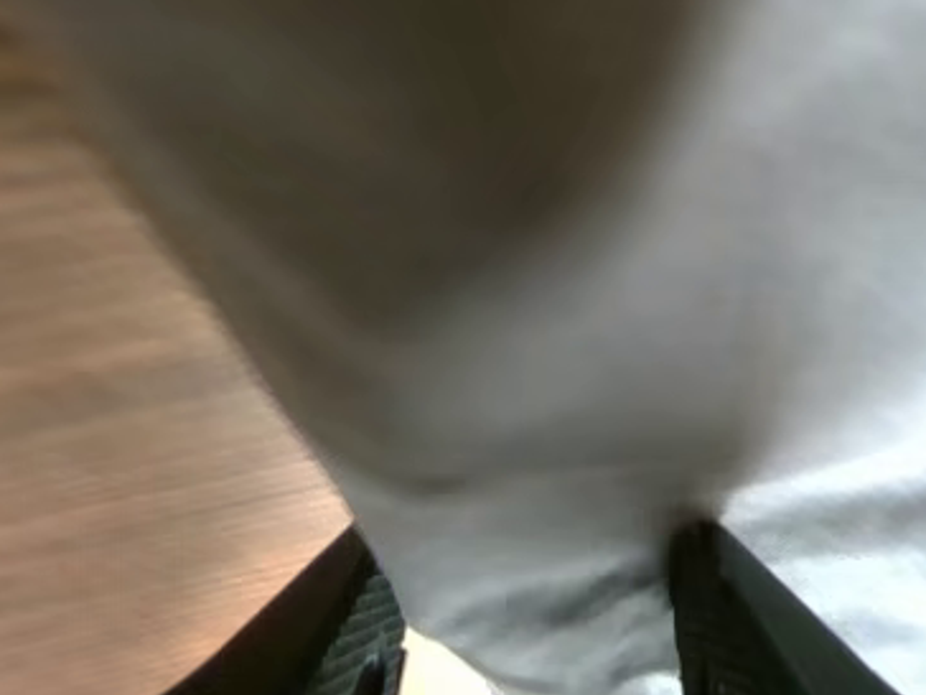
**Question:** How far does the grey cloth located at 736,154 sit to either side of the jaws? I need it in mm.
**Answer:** right: 27 mm

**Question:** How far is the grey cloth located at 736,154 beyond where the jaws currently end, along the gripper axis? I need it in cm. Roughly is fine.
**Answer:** about 4 cm

